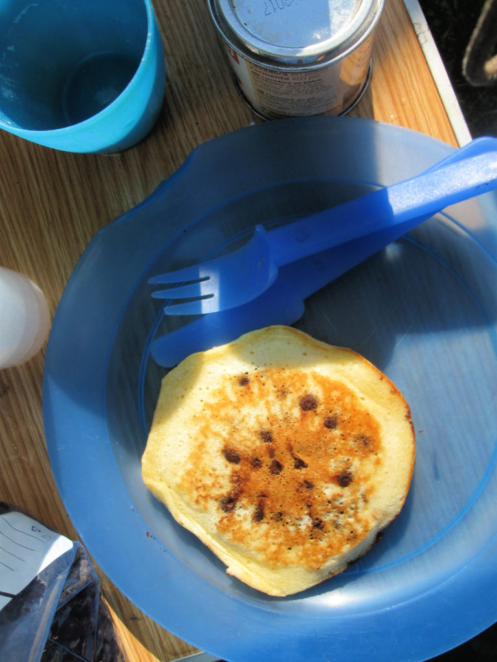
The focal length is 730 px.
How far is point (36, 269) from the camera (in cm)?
36.1
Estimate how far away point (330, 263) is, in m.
0.344
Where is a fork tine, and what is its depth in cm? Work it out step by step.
Location: (186, 291)
Endpoints: (150, 295), (211, 288)
Size in the image = √((211 − 150)² + (295 − 288)²) = 61 px
Physical size ≈ 2.9 cm
Depth = focal length × physical size ÷ size in the image = 730 × 2.9 ÷ 61 = 34.7 cm
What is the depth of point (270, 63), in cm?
28.2
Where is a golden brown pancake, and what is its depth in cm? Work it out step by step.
Location: (281, 456)
Endpoints: (158, 404), (402, 505)
Size in the image = √((402 − 158)² + (505 − 404)²) = 264 px
Physical size ≈ 12.2 cm
Depth = focal length × physical size ÷ size in the image = 730 × 12.2 ÷ 264 = 33.7 cm
